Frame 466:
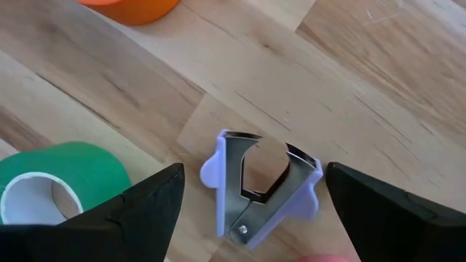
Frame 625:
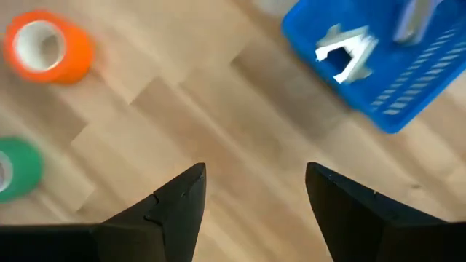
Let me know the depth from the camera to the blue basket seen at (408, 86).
Approximately 18.7 centimetres.
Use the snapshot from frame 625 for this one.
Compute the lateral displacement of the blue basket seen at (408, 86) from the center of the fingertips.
12.7 centimetres right.
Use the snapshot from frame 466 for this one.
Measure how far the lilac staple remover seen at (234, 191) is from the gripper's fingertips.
Approximately 1.6 centimetres.
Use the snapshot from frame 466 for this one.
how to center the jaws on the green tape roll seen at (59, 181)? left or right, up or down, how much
9.1 centimetres left, then 0.2 centimetres down.
